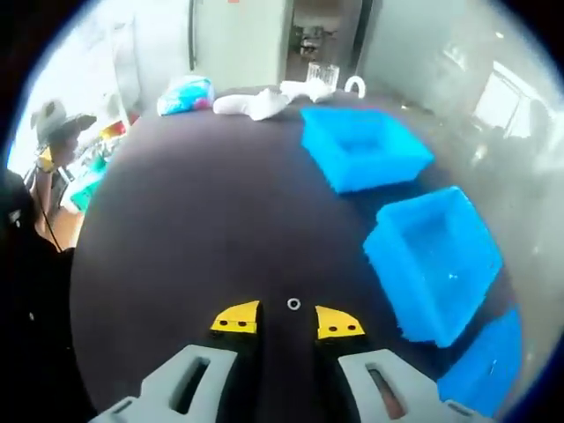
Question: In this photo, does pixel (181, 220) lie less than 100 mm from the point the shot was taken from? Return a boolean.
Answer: False

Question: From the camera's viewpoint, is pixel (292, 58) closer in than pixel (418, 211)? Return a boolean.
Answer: False

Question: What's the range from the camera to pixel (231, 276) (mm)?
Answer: 141 mm.

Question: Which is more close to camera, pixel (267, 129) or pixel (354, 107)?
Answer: Pixel (267, 129).

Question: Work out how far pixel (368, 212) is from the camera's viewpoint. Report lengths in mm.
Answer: 194 mm.

